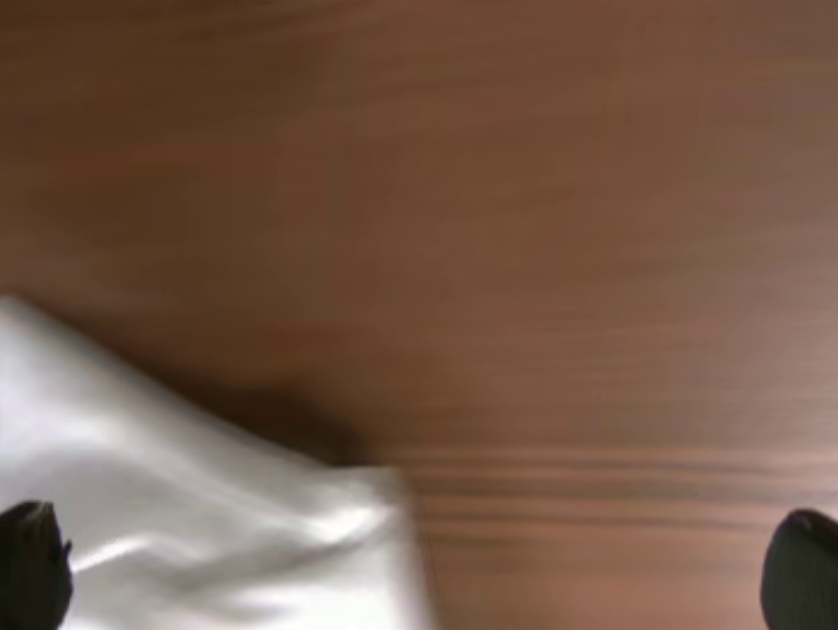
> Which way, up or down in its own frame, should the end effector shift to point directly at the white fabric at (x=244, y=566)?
down
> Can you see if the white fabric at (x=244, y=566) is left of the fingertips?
yes
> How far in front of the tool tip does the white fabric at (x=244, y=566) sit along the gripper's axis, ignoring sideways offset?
around 5.4 inches
